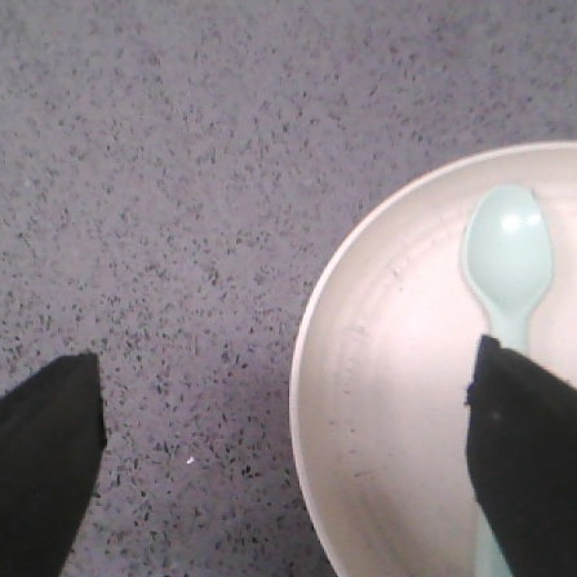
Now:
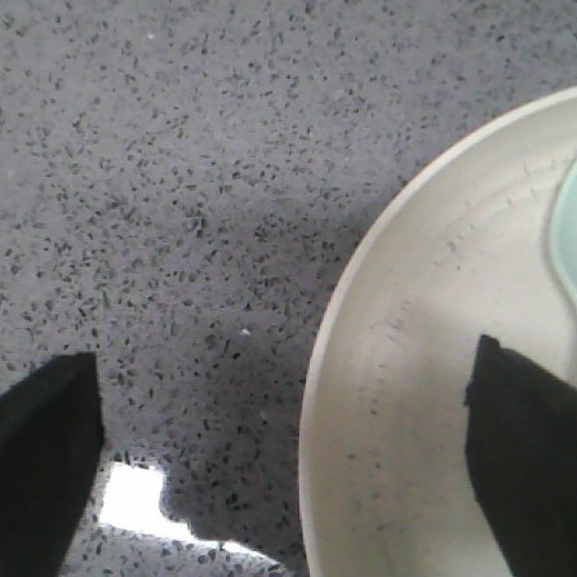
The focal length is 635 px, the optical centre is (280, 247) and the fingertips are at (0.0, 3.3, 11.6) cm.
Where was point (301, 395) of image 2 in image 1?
[290, 381]
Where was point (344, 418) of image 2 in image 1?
[324, 396]
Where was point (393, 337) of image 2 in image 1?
[357, 338]
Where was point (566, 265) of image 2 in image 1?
[476, 280]
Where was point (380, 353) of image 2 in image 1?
[348, 350]
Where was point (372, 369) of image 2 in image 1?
[343, 362]
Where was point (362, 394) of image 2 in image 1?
[336, 379]
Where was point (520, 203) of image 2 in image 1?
[440, 241]
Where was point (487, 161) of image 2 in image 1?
[411, 211]
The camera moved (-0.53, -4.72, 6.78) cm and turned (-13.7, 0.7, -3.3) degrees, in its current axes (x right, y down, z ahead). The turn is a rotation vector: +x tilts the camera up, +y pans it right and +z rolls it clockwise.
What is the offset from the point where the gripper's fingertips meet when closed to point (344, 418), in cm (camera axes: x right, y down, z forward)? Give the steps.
Match in image 1: (324, 396)
Lens distortion: small
Without the rotation = (324, 396) rotated by (13.7, -0.7, 3.3) degrees = (311, 244)
Disparity in y = 244 - 418 = -174 px
Pixels from centre = 244 - 247 = -3 px
Depth = (focal length · move down - pixels from centre · move ahead) / disparity = (635 · (-4.72) - (-3) · 6.78) / (-174) = (-2997.2 - (-20.34)) / (-174) = -2976.86 / (-174) = 17.1 cm
Right of the camera = (x - centre x) · depth / focal length = (344 - 280) · 17.1 / 635 = 1.7 cm
Down from the camera = (y - centre y) · depth / focal length = (418 - 247) · 17.1 / 635 = 4.6 cm
Offset = (right, down, depth) - fingertips = (1.7, 4.6, 17.1) - (0.0, 3.3, 11.6) = (1.7, 1.3, 5.5) cm
Is that point where the fingertips would close? no
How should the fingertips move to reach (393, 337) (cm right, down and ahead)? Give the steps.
Match in image 1: (357, 338)
Lens distortion: small
Without the rotation = (357, 338) rotated by (13.7, -0.7, 3.3) degrees = (348, 189)
Disparity in y = 189 - 337 = -148 px
Pixels from centre = 189 - 247 = -58 px
Depth = (focal length · move down - pixels from centre · move ahead) / disparity = (635 · (-4.72) - (-58) · 6.78) / (-148) = (-2997.2 - (-393.24)) / (-148) = -2603.96 / (-148) = 17.6 cm
Right of the camera = (x - centre x) · depth / focal length = (393 - 280) · 17.6 / 635 = 3.1 cm
Down from the camera = (y - centre y) · depth / focal length = (337 - 247) · 17.6 / 635 = 2.5 cm
Offset = (right, down, depth) - fingertips = (3.1, 2.5, 17.6) - (0.0, 3.3, 11.6) = (3.1, -0.8, 6.0) cm
Is that point where the fingertips would close? no
